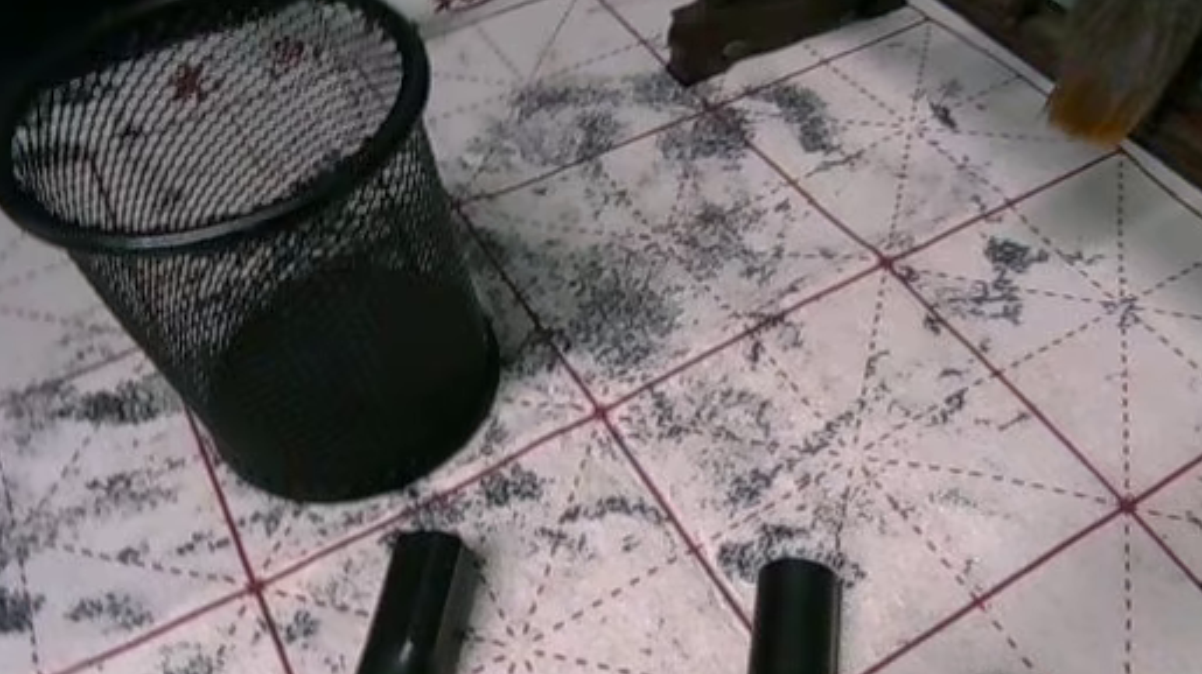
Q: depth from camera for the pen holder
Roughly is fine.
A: around 17 centimetres
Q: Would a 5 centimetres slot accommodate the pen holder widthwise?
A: nope
